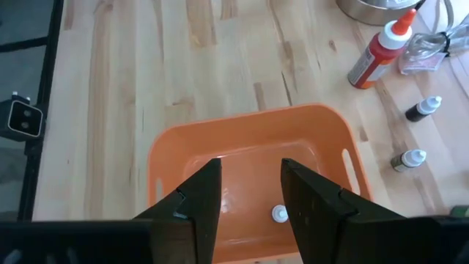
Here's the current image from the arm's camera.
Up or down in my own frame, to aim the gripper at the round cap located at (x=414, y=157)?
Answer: Down.
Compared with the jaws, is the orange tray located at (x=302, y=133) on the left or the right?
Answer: Right.
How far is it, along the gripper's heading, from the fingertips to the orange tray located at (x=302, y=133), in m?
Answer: Approximately 0.176 m.
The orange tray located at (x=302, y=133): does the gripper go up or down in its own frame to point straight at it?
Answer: Down.
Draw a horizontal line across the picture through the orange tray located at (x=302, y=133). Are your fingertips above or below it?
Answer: Below.
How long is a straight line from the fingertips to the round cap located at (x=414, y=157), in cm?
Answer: Approximately 23.7 cm.
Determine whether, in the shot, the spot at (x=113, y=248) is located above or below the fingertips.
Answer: Below.
